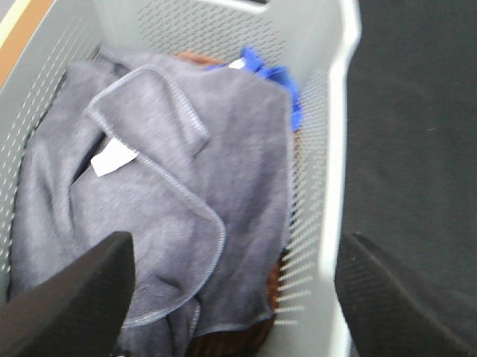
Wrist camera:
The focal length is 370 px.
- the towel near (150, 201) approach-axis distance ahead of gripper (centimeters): 20
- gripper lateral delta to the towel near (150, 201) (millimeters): left: 77
